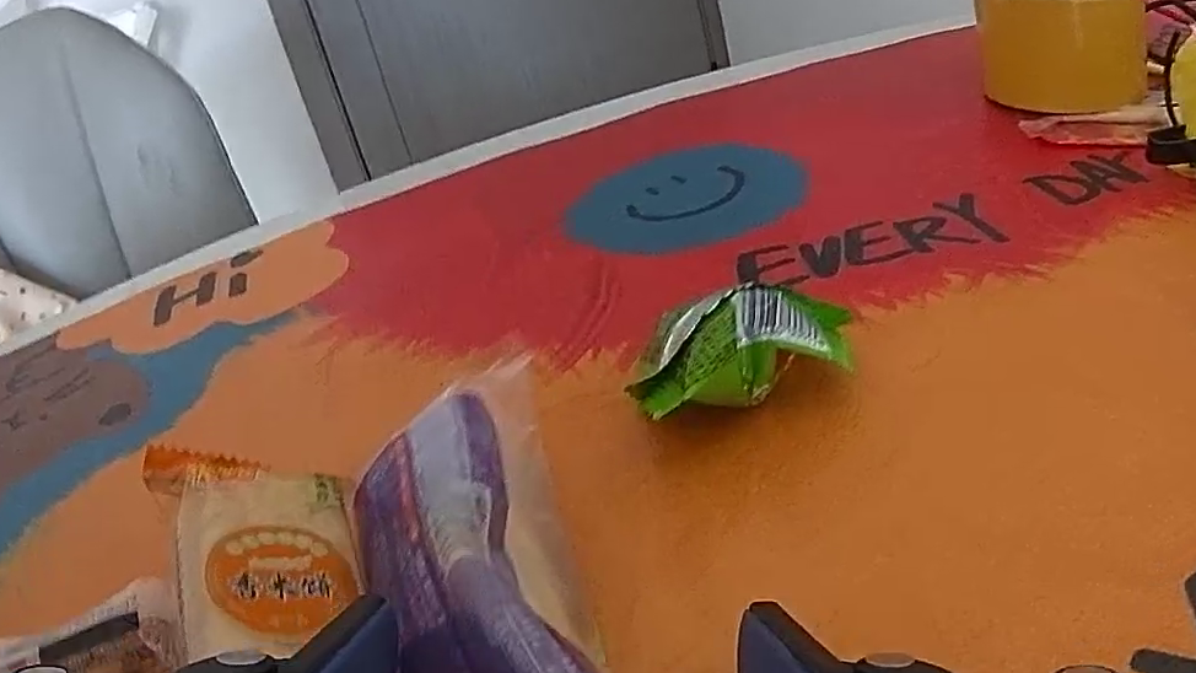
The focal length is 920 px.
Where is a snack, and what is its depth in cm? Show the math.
Position in the image: (723, 348)
Endpoints: (641, 360), (839, 332)
Size in the image = √((839 - 641)² + (360 - 332)²) = 200 px
Real size ≈ 5.0 cm
Depth = focal length · real size / size in the image = 920 · 5.0 / 200 = 23.0 cm
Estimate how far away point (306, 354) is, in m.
0.313
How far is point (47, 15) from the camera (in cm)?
75.8
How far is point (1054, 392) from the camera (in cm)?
20.5
